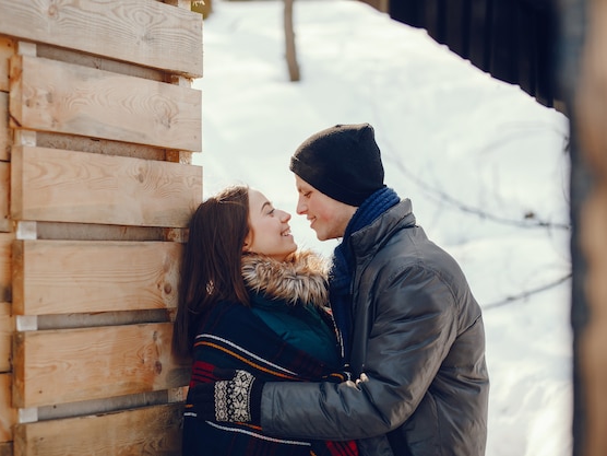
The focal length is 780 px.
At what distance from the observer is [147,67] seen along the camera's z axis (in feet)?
11.0

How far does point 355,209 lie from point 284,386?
82 centimetres

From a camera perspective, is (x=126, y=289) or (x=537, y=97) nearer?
(x=126, y=289)

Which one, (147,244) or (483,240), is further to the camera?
(483,240)

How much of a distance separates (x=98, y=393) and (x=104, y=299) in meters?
0.36

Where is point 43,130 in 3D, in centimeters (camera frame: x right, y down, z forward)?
(-97, -36, 287)

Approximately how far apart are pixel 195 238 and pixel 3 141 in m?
0.92

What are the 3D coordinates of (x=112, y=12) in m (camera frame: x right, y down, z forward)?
(-0.77, -0.87, 3.12)

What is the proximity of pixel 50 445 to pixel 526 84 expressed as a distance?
9.18 ft

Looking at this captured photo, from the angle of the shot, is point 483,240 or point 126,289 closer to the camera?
point 126,289

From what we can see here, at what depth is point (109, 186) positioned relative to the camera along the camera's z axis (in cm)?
310

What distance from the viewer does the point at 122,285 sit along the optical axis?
124 inches

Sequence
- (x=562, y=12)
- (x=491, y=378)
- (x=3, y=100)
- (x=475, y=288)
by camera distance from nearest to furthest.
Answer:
(x=562, y=12), (x=3, y=100), (x=491, y=378), (x=475, y=288)

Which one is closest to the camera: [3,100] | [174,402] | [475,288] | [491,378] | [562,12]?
[562,12]

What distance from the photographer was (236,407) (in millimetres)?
2940

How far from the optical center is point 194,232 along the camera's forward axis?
3.39m

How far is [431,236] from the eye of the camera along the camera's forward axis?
11251mm

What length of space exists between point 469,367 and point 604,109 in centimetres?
185

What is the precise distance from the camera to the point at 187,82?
3.52m

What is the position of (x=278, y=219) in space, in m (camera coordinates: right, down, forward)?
(-0.11, -0.04, 3.50)

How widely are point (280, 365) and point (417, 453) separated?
2.06 feet

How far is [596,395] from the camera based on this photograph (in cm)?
126

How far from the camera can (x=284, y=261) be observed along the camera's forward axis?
3521 mm
